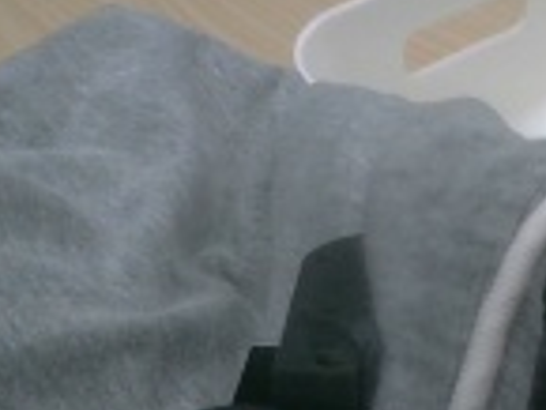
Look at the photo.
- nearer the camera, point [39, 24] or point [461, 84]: Point [461, 84]
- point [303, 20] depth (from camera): 48 cm
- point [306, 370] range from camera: 7 cm
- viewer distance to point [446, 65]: 35 cm
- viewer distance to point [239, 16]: 49 cm
